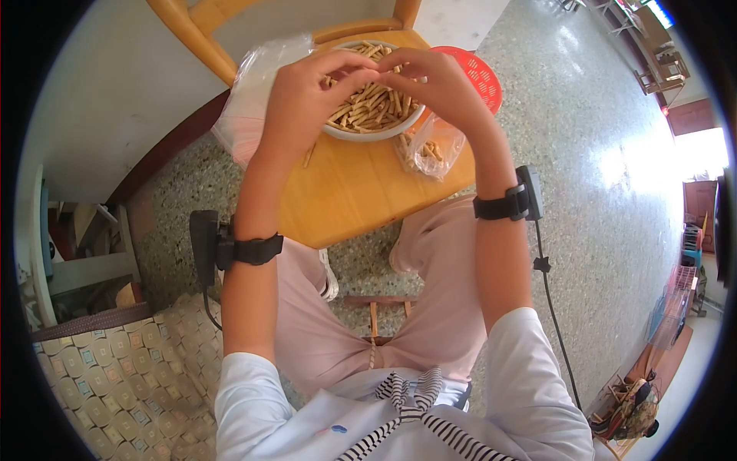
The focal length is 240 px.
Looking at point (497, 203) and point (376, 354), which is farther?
point (376, 354)

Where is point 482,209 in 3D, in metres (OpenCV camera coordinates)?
(0.122, -0.022, 0.247)

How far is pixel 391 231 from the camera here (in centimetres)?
81.0

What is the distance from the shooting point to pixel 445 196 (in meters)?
0.385

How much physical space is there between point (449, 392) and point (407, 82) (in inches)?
19.30

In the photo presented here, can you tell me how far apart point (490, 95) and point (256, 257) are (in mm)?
449

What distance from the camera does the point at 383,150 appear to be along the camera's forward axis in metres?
0.372

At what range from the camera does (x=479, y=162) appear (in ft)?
0.740

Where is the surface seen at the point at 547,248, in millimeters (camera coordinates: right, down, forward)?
(753, 83, 821)

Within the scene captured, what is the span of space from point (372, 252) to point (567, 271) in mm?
967

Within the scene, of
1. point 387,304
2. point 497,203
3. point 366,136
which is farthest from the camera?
point 387,304

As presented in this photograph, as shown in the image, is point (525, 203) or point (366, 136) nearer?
point (525, 203)

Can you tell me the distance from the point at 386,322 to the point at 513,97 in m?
1.099

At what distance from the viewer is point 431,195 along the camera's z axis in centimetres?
37.7

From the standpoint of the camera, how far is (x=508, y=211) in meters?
0.223

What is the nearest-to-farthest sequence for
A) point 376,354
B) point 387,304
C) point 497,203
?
point 497,203, point 376,354, point 387,304

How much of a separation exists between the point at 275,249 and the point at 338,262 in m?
0.583

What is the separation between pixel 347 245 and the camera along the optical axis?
2.624 ft

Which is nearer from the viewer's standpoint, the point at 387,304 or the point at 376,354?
the point at 376,354

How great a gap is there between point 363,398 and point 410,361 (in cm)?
10.8

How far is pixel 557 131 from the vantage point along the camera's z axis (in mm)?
844

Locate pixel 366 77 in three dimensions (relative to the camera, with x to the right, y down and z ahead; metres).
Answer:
(-0.007, -0.137, 0.183)

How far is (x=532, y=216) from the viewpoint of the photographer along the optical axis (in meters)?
0.245
